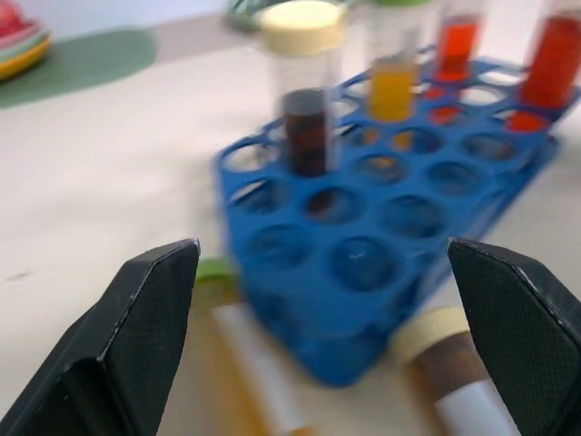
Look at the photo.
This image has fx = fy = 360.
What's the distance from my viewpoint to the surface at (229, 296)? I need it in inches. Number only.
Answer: 6.1
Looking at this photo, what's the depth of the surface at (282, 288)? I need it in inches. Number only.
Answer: 5.6
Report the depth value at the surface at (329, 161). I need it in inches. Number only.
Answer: 7.3
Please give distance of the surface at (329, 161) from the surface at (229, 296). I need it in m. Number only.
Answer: 0.084
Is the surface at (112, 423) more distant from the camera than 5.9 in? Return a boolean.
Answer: False
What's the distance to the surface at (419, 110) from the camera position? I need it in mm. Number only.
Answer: 225
